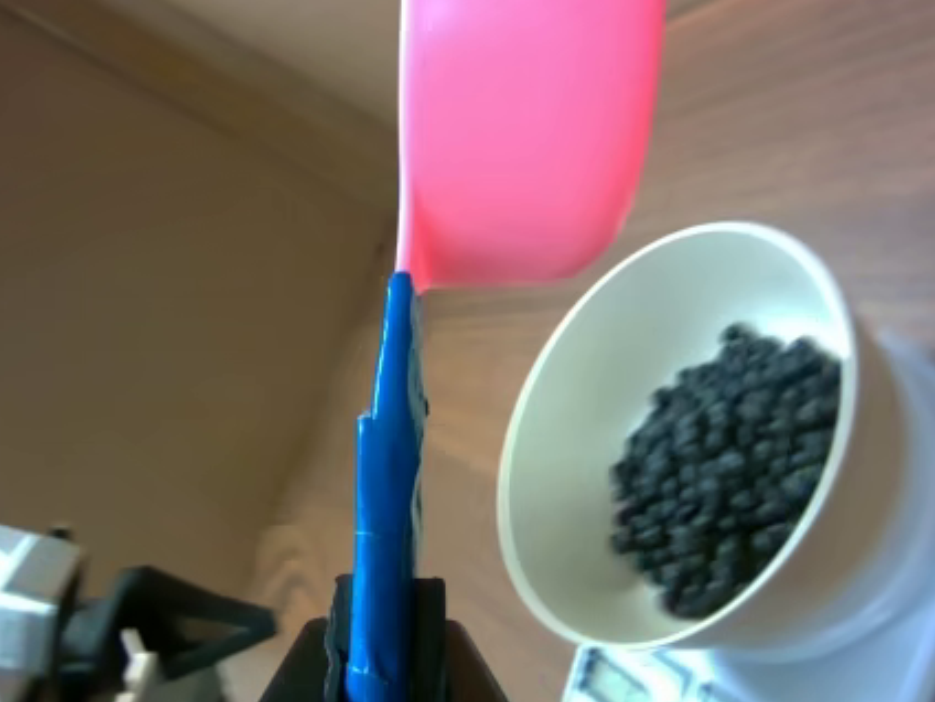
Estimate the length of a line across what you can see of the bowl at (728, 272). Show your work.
Real span ≈ 16.1 cm
Edges: (508, 435), (903, 435)
Span in the image = 903 − 508 = 395 px
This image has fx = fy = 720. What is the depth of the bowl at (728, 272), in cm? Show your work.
Depth = focal length × real span ÷ span in the image = 720 × 16.1 ÷ 395 = 29.3 cm
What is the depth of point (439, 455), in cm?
63.5
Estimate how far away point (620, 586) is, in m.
0.314
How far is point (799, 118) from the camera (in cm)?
39.4
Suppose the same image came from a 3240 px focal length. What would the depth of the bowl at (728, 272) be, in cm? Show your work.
Depth = focal length × real span ÷ span in the image = 3240 × 16.1 ÷ 395 = 132.1 cm
